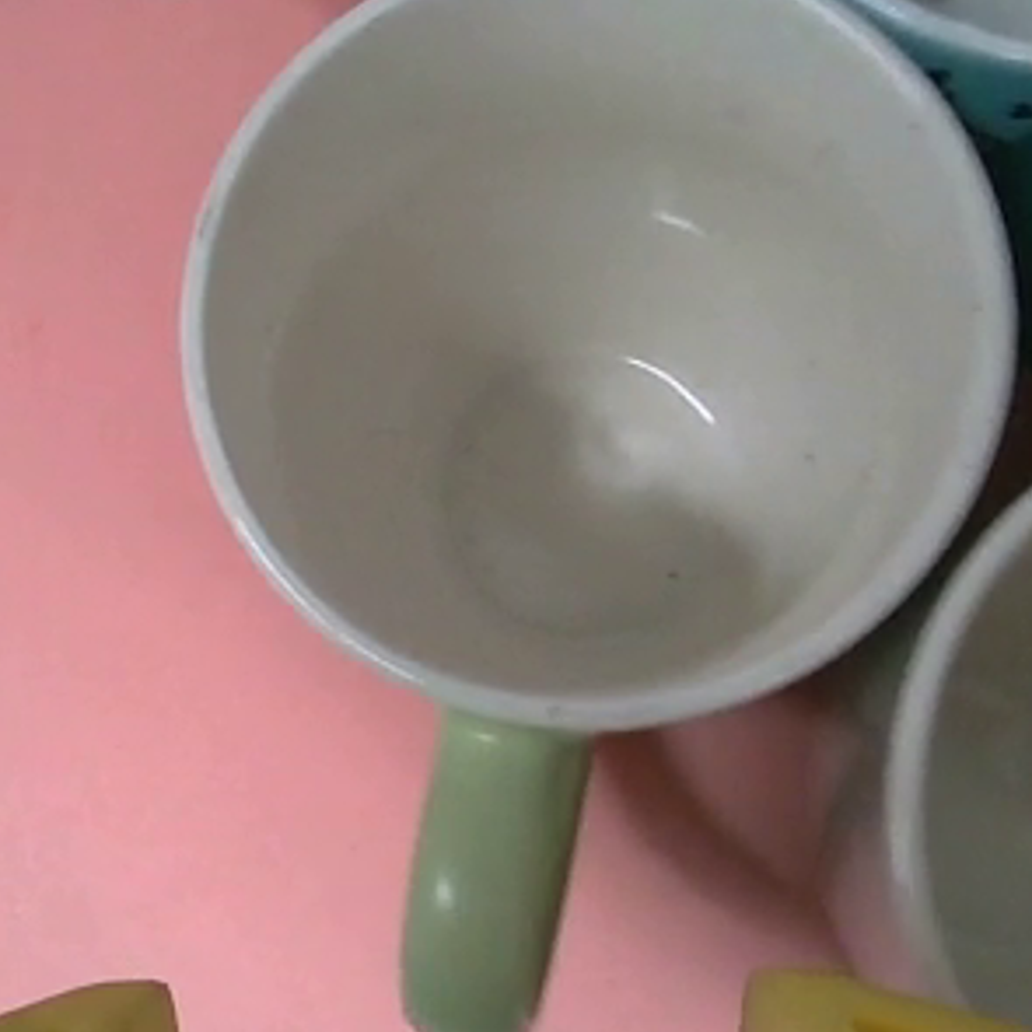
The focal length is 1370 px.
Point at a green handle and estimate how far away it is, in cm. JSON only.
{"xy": [498, 883], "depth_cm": 13.9}
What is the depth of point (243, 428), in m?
0.142
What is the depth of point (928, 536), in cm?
13.4
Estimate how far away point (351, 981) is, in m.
0.223
